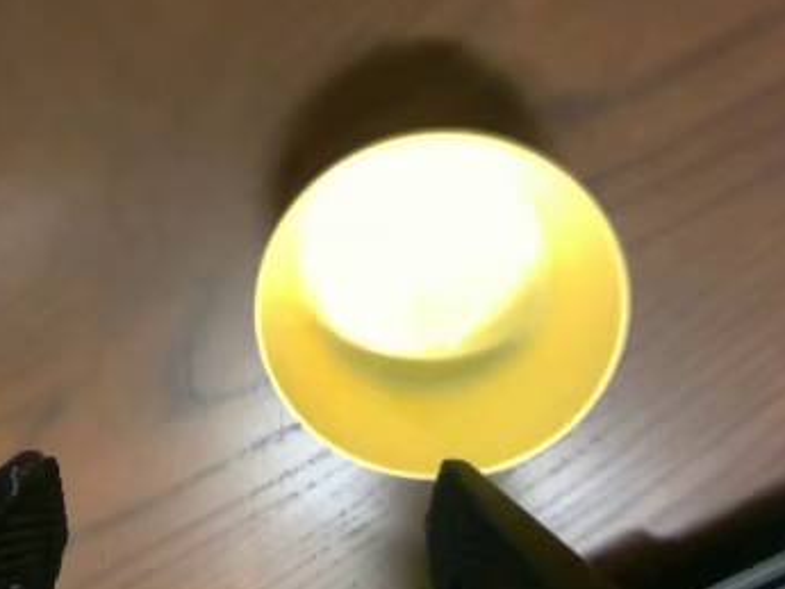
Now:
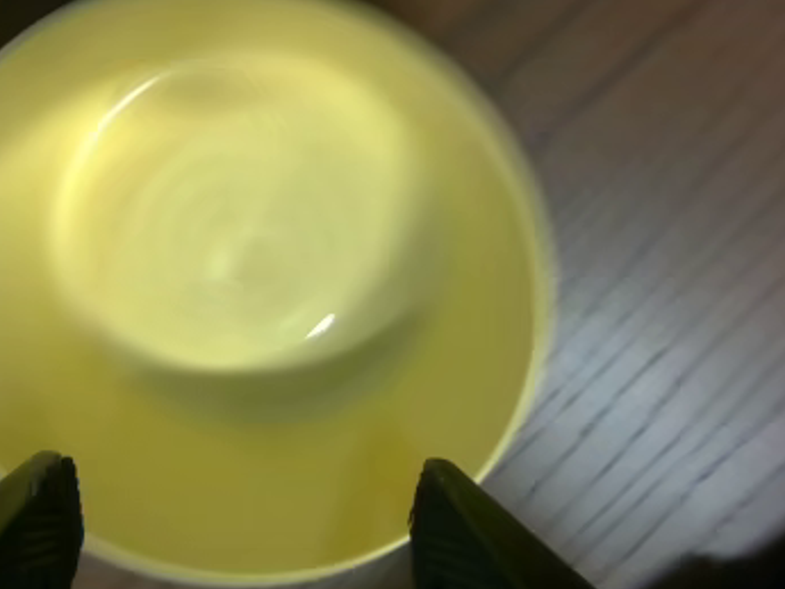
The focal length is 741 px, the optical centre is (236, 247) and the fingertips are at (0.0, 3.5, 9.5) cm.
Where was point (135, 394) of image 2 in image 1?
[328, 357]
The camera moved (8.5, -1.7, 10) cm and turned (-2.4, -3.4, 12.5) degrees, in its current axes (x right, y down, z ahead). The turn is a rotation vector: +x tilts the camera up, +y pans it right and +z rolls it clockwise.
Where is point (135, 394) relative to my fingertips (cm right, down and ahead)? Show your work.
Same point in image 1: (328, 357)
Lens distortion: small
With the camera's turn undone = (328, 357) rotated by (2.4, 3.4, -12.5) degrees = (391, 299)
Parallax in x = 391 - 135 = 256 px
Pixels from centre = 391 - 236 = 155 px
Depth = (focal length · move right - pixels from centre · move ahead) / parallax = (741 · 8.5 - 155 · 10) / 256 = (6298.5 - 1550) / 256 = 4748.5 / 256 = 18.5 cm
Right of the camera = (x - centre x) · depth / focal length = (135 - 236) · 18.5 / 741 = -2.5 cm
Down from the camera = (y - centre y) · depth / focal length = (394 - 247) · 18.5 / 741 = 3.7 cm
Offset = (right, down, depth) - fingertips = (-2.5, 3.7, 18.5) - (0.0, 3.5, 9.5) = (-2.5, 0.2, 9.0) cm
Would closing now pinch that exact spot? no
